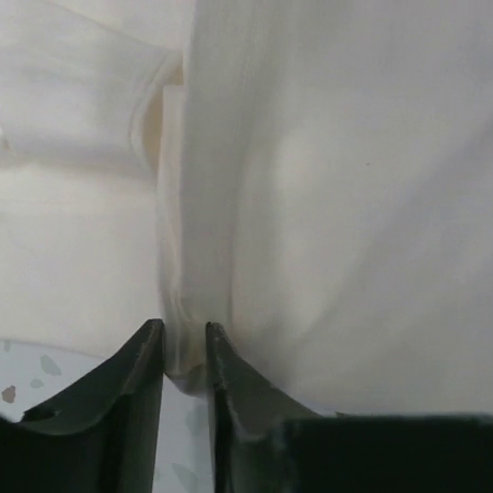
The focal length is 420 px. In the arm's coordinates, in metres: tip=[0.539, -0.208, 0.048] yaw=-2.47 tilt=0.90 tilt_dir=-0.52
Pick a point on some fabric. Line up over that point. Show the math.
Fabric: pixel (361, 204)
Going straight down, the gripper lands at: (212, 318)
Error right in the picture ≈ 0.056 m
Error up in the picture ≈ 0.045 m
Picture right, in the arm's axes = (cos(yaw), sin(yaw)) = (cos(-2.47), sin(-2.47)) = (-0.783, -0.622)
Picture up, in the arm's axes = (-sin(yaw), cos(yaw)) = (0.622, -0.783)
Move = error right × picture right + error up × picture up = 0.056 × (-0.783, -0.622) + 0.045 × (0.622, -0.783) = (-0.016, -0.070) m
Target = tip + move = (0.539, -0.208) + (-0.016, -0.070) = (0.523, -0.278) m
Length of the move = √((-0.016)² + (-0.070)²) = 0.072 m
Lined up to begin with (within 0.02 m)? 0.072 ≥ 0.02, so no
